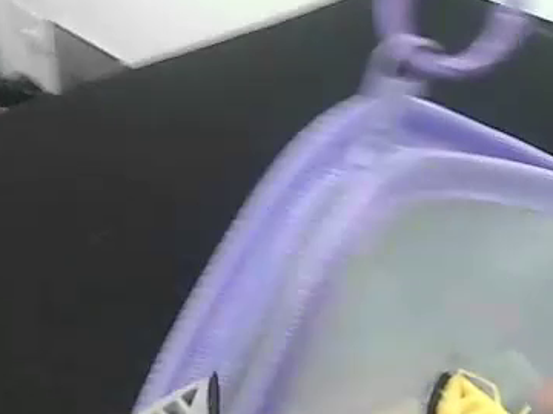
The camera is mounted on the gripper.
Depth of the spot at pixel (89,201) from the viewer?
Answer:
415 mm.
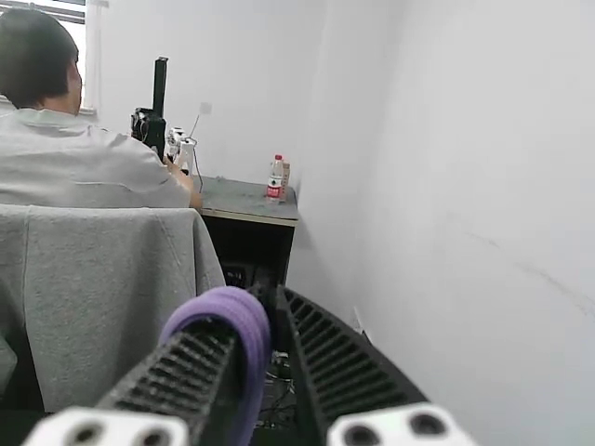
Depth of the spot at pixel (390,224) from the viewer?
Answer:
1358 mm.
